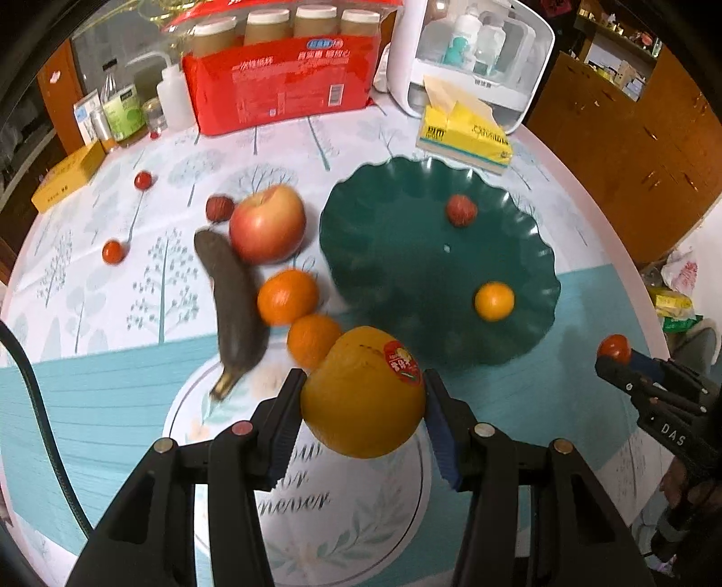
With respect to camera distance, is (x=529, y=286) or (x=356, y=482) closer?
(x=356, y=482)

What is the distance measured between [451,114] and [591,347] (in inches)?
13.56

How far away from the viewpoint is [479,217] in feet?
0.923

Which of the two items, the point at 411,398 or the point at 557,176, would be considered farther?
the point at 557,176

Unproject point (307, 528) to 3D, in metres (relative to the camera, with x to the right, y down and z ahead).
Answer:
(-0.037, 0.154, 0.146)

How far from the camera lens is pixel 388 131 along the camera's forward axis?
360 mm

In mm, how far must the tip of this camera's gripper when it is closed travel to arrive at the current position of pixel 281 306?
80

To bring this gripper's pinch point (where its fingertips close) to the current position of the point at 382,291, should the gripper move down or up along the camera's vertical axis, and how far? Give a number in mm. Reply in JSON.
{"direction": "up", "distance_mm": 47}

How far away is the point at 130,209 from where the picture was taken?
25.3cm

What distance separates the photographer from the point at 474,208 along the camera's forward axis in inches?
9.85

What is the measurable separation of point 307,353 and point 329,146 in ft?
0.940

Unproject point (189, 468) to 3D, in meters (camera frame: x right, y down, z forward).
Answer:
(-0.051, 0.049, 0.062)

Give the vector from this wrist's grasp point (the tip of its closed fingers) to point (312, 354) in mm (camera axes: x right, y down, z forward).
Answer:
(-30, -4, 44)

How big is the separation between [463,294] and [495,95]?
375mm

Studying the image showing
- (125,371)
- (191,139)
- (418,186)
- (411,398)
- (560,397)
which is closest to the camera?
(411,398)

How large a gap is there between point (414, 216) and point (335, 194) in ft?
0.275

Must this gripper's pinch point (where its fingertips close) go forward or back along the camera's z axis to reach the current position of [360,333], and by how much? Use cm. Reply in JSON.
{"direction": "back", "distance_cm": 1.9}

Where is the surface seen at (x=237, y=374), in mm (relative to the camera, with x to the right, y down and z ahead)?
(-86, 48, 180)

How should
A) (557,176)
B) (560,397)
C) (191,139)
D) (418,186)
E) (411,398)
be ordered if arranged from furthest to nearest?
(557,176), (191,139), (418,186), (560,397), (411,398)

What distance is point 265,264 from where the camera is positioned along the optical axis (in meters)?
0.233

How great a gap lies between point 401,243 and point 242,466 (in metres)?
0.227

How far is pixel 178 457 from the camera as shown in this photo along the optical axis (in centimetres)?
6.2

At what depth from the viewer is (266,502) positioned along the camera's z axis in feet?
0.496

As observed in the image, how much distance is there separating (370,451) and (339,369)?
0.035m

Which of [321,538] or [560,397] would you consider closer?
[321,538]

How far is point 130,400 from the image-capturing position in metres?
0.165

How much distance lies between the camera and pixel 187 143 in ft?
1.054
